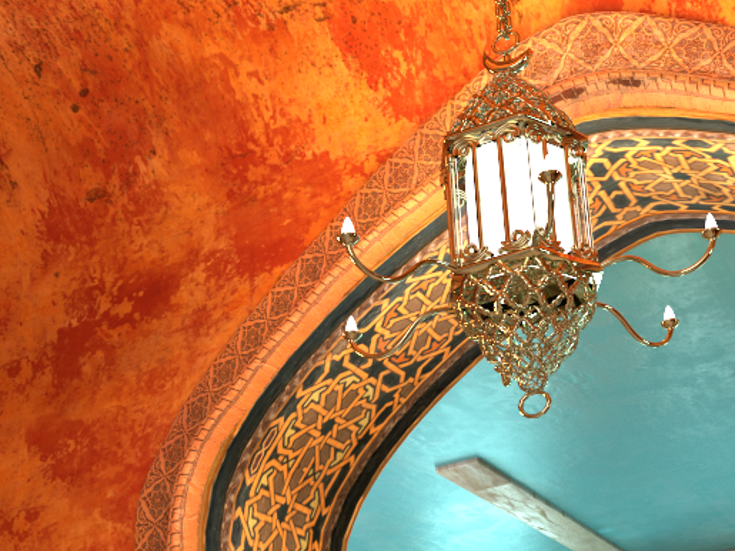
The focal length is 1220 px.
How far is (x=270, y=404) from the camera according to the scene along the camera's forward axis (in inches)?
216

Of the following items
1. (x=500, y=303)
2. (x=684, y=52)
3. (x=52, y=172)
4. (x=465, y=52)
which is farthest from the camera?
(x=52, y=172)

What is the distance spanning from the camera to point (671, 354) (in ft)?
24.2

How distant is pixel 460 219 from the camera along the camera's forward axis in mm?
3773

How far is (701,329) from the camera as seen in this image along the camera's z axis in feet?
23.2

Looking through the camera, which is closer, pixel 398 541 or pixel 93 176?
pixel 93 176

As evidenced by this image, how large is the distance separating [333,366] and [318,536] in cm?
93

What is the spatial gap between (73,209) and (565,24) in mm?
2494

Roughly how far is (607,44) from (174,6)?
1885 millimetres

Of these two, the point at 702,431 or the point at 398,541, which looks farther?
the point at 398,541

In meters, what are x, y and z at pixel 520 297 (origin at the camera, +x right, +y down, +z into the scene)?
(0.47, 0.06, 3.83)

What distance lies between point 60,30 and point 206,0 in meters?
0.69

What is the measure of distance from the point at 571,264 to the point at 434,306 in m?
2.14

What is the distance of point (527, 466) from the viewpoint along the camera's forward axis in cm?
906

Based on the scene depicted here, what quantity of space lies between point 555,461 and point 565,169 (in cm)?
552

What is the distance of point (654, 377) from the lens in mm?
7683

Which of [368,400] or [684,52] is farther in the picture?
[368,400]

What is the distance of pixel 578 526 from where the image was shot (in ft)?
34.1

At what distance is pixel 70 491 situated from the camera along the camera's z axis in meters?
5.65

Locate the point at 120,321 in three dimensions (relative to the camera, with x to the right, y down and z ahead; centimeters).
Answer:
(-109, 23, 590)

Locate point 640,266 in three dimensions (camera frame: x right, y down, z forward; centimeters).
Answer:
(141, -7, 638)

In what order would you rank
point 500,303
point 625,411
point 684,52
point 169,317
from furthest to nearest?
point 625,411
point 169,317
point 684,52
point 500,303

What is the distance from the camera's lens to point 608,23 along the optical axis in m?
4.96
